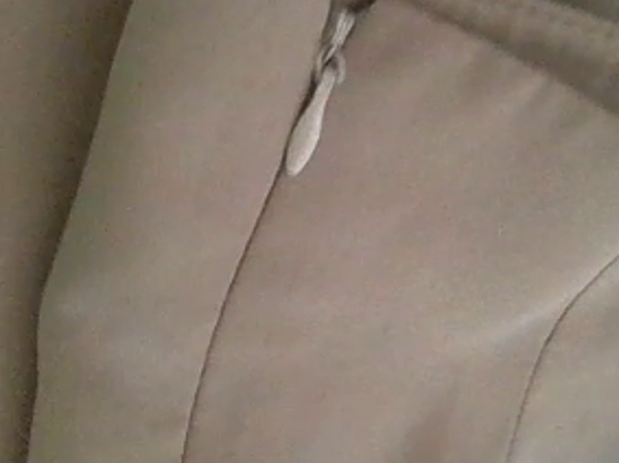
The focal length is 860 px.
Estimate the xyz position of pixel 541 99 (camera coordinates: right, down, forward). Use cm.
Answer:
(3.8, -2.2, 14.4)

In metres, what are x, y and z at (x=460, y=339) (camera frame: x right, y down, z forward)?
(0.030, 0.021, 0.171)

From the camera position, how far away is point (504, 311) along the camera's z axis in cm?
17.0

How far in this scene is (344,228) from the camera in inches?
5.75

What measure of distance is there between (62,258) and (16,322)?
0.066ft

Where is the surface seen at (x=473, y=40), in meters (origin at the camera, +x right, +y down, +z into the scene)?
(0.026, -0.030, 0.136)

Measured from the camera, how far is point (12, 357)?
147 mm

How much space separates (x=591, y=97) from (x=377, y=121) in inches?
1.58

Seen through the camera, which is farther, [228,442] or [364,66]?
[228,442]

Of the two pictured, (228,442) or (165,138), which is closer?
(165,138)

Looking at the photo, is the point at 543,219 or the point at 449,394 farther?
the point at 449,394

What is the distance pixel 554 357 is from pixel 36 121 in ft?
0.39

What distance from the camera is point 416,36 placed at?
13.3cm

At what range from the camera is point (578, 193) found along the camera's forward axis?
0.16m

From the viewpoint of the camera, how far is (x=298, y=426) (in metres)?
0.16

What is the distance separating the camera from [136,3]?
12.5 centimetres

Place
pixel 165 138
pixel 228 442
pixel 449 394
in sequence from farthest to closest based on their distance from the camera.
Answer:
1. pixel 449 394
2. pixel 228 442
3. pixel 165 138

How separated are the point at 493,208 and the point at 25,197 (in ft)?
0.27

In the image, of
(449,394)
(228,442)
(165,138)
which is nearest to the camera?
(165,138)

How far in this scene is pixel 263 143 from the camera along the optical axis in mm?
132

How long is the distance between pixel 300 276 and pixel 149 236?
2.9 cm

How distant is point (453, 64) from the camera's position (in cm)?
13.7

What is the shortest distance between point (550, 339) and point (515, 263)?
3.3 cm
